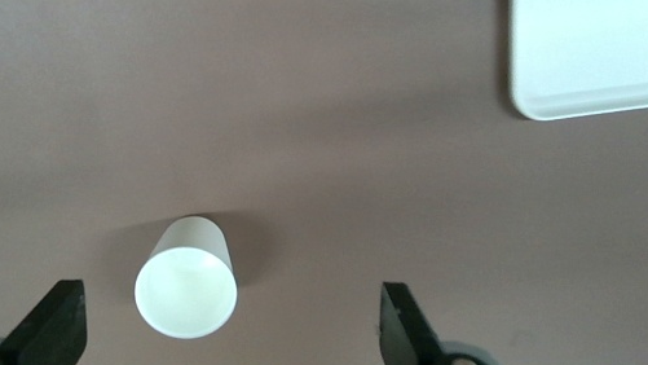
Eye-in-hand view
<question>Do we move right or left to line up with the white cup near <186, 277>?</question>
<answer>Left, I think.</answer>
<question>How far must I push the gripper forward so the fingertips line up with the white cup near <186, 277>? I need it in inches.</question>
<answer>The white cup near <186, 277> is 8.5 in ahead.</answer>
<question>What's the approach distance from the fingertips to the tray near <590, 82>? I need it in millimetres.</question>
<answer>Roughly 293 mm.</answer>
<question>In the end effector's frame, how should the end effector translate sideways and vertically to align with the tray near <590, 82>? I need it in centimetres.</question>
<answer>To line the gripper up with the tray near <590, 82> in its own frame, it should move 30.5 cm to the right and 7.1 cm up.</answer>
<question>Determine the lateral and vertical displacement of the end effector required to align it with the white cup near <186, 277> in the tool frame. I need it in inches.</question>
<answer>Move 2.0 in to the left and 3.1 in down.</answer>
